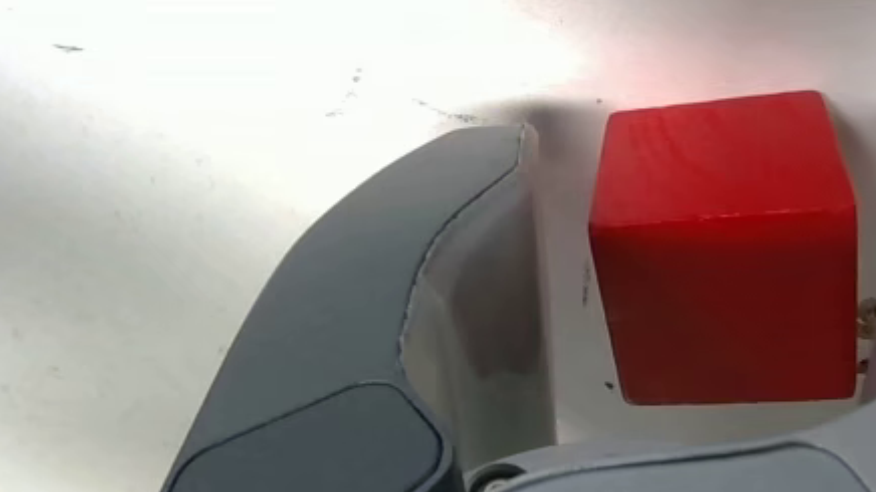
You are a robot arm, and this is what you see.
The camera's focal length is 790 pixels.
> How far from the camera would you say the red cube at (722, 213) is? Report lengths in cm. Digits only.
11.4
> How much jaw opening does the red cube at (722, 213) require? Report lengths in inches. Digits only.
1.5
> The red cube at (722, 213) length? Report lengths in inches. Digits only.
2.1
